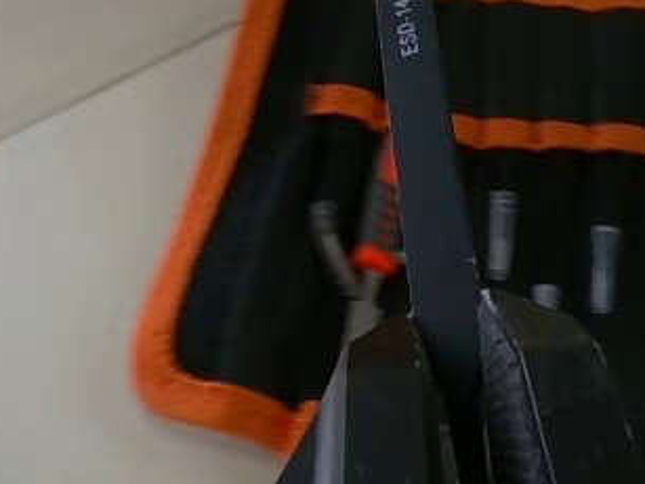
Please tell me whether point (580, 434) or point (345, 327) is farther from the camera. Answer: point (345, 327)
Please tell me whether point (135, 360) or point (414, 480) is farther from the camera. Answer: point (135, 360)
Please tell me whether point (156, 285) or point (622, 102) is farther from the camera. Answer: point (622, 102)
